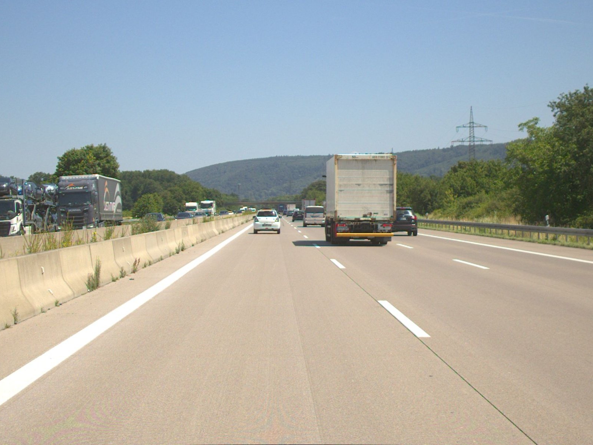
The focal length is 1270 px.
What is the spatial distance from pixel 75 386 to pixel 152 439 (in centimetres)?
264

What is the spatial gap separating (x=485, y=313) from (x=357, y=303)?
2.48m

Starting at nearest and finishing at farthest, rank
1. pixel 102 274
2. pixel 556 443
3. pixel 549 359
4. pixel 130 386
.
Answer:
pixel 556 443
pixel 130 386
pixel 549 359
pixel 102 274

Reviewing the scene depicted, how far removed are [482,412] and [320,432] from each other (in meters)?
1.58

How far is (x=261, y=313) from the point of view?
728 inches

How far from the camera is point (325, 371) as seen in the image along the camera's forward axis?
1200cm

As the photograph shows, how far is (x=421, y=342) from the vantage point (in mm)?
14647

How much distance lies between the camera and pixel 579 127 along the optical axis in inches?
3143

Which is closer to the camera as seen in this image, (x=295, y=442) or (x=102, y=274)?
(x=295, y=442)

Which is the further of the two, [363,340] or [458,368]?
[363,340]

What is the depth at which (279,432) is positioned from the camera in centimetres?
872

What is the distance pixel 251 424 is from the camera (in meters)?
9.02

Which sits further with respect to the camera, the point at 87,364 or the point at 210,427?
the point at 87,364

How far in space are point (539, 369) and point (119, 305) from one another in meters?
9.17

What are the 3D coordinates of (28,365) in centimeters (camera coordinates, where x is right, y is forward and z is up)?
(-260, 1232, -138)

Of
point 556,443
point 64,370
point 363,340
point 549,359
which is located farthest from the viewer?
point 363,340

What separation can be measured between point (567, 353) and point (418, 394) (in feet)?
12.1

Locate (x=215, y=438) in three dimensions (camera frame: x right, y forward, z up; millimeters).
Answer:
(-535, 8450, -1429)

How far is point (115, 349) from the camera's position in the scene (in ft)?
45.3

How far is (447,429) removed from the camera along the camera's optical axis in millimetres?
8820

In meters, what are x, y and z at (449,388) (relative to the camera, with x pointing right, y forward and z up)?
(1.31, 10.87, -1.41)

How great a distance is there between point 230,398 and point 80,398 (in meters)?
1.21

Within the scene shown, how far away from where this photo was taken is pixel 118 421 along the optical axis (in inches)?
359
